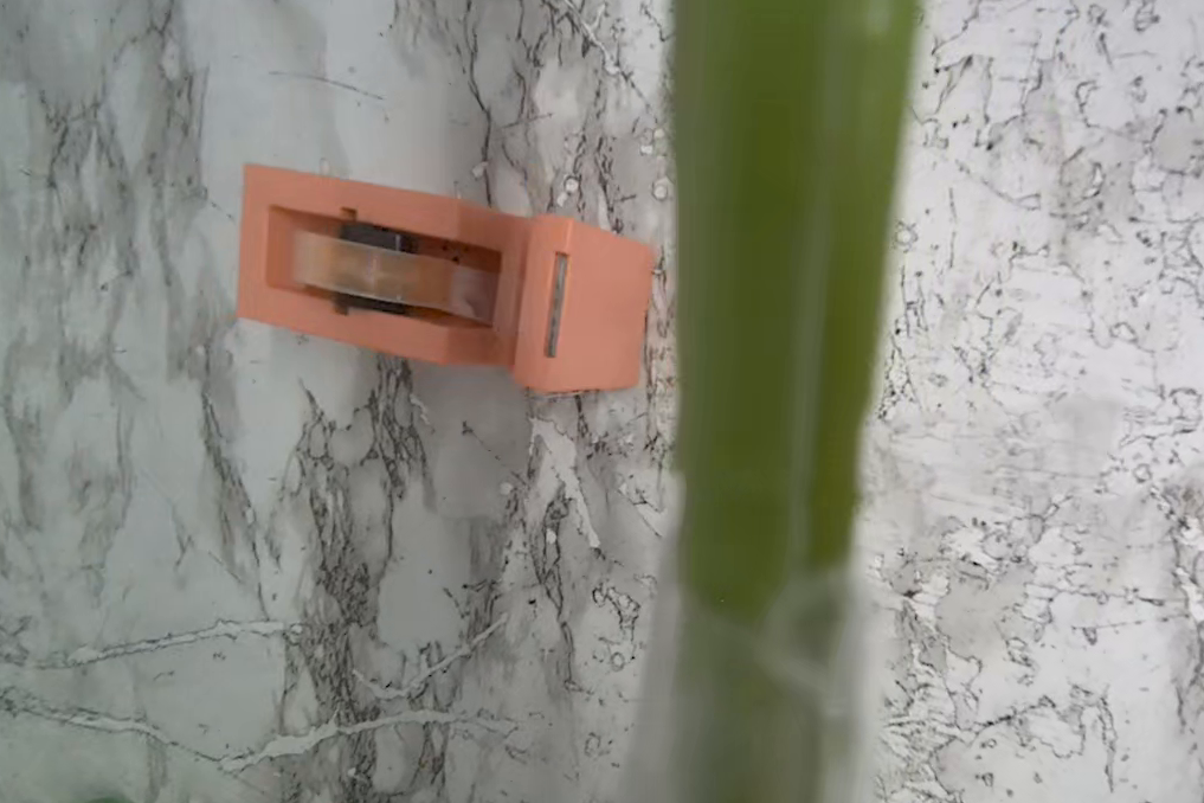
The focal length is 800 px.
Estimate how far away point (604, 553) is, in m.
0.273
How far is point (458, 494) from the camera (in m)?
0.288
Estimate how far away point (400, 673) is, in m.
0.305
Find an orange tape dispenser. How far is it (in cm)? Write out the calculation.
Position in the image: (387, 269)
Opposite edges: (241, 249), (645, 320)
Size in the image = √((645 − 241)² + (320 − 249)²) = 410 px
Real size ≈ 12.2 cm
Depth = focal length × real size / size in the image = 800 × 12.2 / 410 = 23.8 cm
